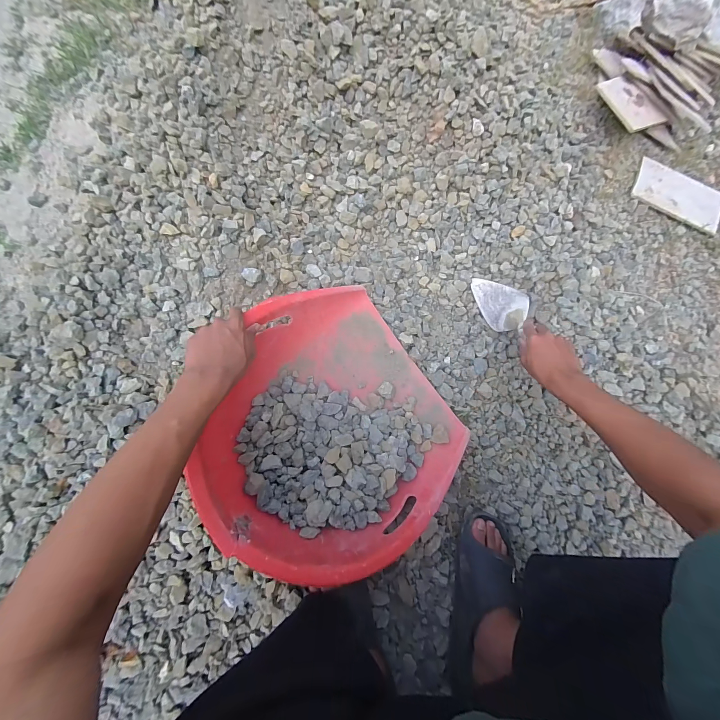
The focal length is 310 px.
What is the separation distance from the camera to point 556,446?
2.169 ft

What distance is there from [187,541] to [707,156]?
5.206 ft

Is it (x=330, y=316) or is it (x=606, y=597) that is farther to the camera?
(x=330, y=316)

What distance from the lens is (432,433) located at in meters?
0.586

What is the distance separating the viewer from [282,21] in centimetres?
60.5

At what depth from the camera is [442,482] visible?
0.536m

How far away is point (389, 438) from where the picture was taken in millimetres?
558

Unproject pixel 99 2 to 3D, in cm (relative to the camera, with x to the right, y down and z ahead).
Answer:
(-74.1, -101.6, 88.5)

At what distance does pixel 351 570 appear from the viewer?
407mm

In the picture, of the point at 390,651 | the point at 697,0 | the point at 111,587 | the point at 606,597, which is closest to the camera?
the point at 111,587

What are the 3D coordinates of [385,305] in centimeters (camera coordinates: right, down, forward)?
(5.5, -11.6, 66.5)

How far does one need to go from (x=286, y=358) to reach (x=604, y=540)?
27.74 inches

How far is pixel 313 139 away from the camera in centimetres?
67.3

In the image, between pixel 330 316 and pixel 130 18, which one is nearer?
pixel 330 316

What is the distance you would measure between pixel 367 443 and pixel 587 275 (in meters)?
0.645

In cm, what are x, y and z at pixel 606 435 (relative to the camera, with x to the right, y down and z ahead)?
(32.4, 9.9, 41.0)

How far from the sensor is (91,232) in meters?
0.649

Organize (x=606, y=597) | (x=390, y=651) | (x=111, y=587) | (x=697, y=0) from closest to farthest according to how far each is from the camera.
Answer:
1. (x=111, y=587)
2. (x=606, y=597)
3. (x=390, y=651)
4. (x=697, y=0)

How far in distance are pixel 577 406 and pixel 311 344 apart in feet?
1.474

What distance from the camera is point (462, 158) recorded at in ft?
2.237

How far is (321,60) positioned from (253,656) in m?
0.968

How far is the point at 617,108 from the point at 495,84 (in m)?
0.368

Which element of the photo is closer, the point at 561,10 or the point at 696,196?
the point at 696,196
